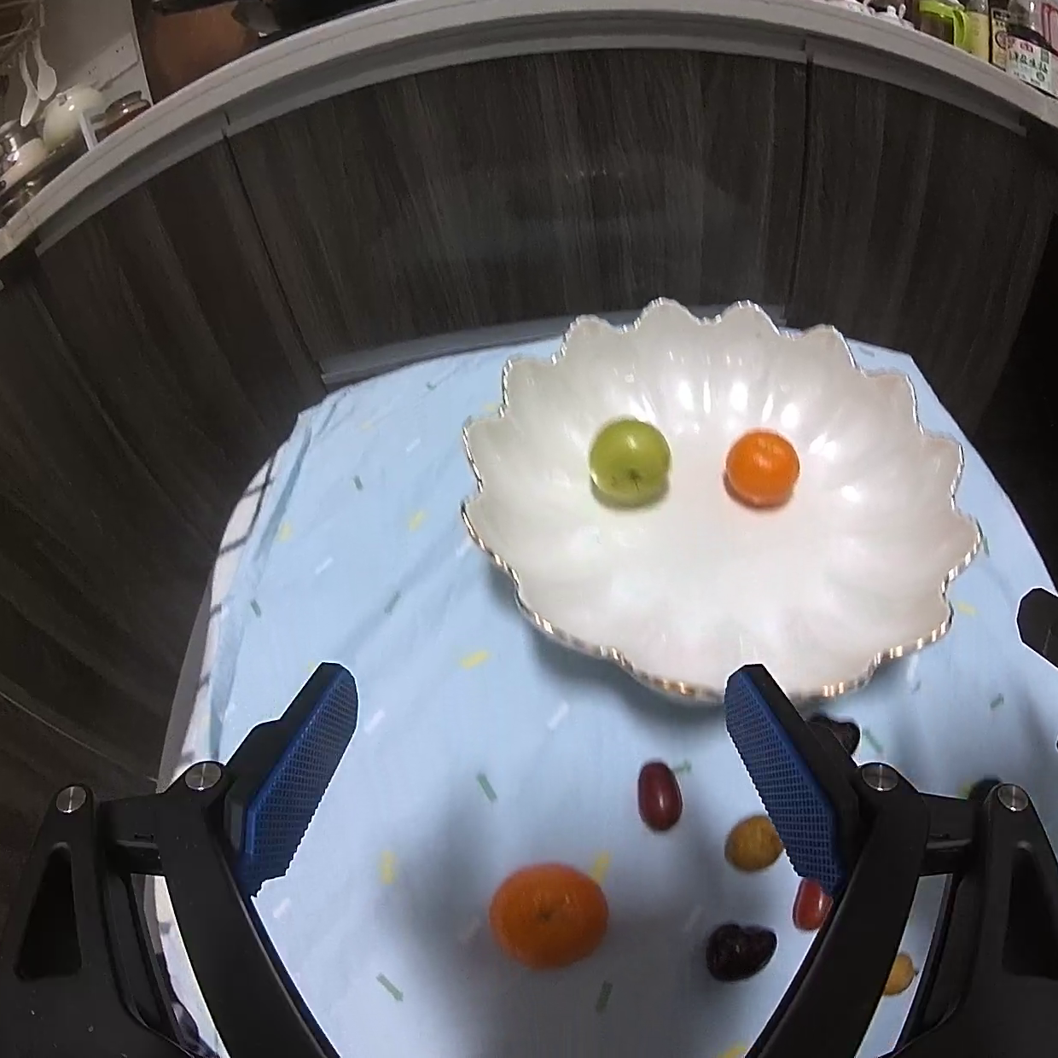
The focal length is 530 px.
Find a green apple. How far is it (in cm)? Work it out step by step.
Pixel: (630, 455)
Opposite edges: (629, 418), (629, 506)
Apparent span = 506 - 418 = 88 px
Real span ≈ 5.1 cm
Distance = focal length × real span / apparent span = 530 × 5.1 / 88 = 30.7 cm
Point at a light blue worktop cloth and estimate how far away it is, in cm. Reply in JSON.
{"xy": [497, 752], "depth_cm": 23.7}
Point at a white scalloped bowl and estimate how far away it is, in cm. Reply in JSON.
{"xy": [682, 590], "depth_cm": 27.7}
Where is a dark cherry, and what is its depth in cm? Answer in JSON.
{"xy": [739, 951], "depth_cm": 14.7}
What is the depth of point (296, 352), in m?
0.57
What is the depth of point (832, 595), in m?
0.26
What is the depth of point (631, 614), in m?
0.27
